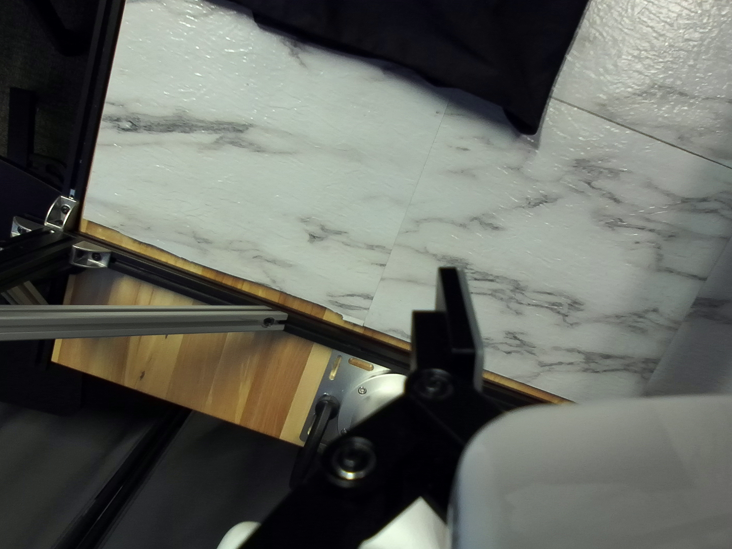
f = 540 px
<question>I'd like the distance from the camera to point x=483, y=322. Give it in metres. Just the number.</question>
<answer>0.558</answer>
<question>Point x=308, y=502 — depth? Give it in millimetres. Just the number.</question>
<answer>91</answer>
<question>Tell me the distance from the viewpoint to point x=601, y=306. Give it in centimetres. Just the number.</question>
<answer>54.4</answer>
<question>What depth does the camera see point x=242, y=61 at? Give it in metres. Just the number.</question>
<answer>0.503</answer>
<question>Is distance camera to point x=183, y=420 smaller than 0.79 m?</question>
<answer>no</answer>
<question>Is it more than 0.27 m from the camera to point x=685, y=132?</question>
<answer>yes</answer>
